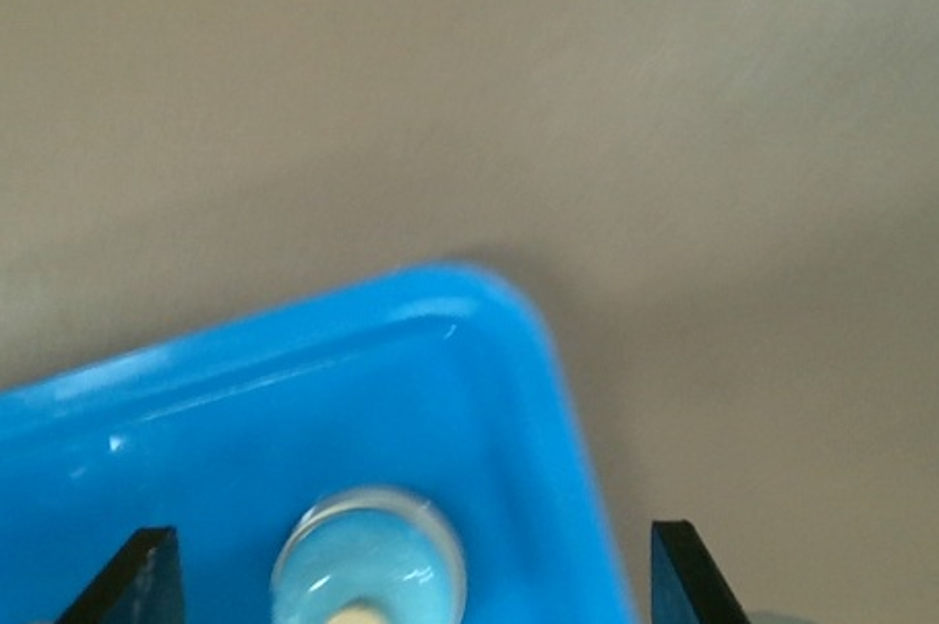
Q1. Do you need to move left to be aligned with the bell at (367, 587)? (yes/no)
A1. Yes.

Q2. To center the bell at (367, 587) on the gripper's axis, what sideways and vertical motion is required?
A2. 1.9 cm to the left, then 5.4 cm down.

